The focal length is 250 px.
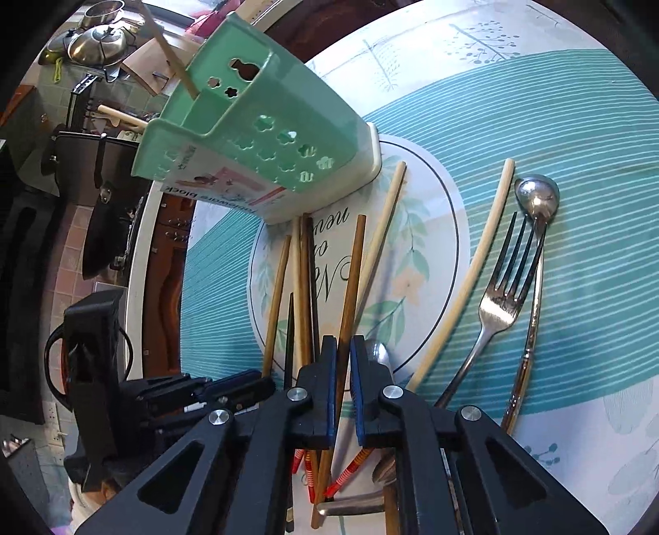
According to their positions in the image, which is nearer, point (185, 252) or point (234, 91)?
point (234, 91)

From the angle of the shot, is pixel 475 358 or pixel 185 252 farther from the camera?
pixel 185 252

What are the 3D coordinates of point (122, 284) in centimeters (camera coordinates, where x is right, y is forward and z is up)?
(-55.8, 47.5, -1.0)

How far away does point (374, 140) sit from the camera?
16.5 cm

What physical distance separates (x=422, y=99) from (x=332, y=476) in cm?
29.0

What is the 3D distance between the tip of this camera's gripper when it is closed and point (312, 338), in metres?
0.051

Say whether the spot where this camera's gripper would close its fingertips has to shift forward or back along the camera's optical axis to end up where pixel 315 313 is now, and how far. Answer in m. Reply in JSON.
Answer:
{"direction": "forward", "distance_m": 0.049}

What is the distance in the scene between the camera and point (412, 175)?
0.483ft

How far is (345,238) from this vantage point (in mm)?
173

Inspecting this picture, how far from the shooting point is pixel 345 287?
16.6cm

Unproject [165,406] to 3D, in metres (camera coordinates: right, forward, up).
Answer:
(-0.129, 0.138, -0.093)

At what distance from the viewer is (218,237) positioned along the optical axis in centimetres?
32.1

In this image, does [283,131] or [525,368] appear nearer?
[525,368]

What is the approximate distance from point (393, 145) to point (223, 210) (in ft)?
0.887

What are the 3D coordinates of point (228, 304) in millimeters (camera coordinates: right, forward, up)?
(-124, 266, -26)

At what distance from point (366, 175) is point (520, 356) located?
0.145 metres

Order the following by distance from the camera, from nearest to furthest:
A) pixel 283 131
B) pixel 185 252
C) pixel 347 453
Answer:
1. pixel 283 131
2. pixel 347 453
3. pixel 185 252

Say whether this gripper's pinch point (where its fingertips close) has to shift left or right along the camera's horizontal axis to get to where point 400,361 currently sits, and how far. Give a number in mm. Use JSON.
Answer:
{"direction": "right", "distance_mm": 33}

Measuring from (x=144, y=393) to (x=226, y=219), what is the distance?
9.78 inches

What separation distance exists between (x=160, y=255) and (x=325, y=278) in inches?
21.18

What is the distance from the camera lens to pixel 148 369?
404 mm

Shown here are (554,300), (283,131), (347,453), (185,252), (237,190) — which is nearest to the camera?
(554,300)

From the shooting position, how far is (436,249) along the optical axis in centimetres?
13.1

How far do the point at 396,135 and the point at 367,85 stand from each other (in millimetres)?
90

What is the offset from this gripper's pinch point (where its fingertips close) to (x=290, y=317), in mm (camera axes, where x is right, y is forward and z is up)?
(-38, 62, 8)

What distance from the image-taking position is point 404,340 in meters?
0.134

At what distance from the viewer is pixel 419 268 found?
13.5 cm
